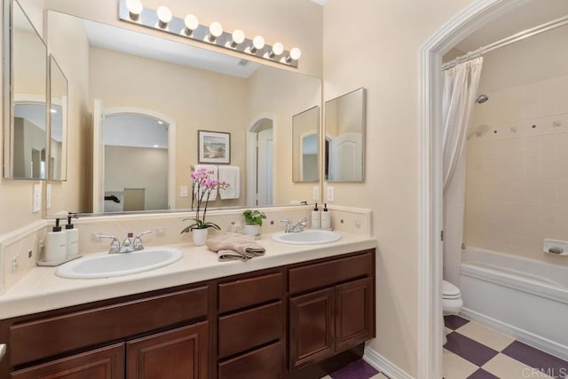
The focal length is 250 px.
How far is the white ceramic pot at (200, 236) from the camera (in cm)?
158.4
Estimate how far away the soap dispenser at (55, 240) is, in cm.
119.7
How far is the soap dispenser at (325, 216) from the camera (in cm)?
213.3
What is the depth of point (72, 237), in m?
1.288
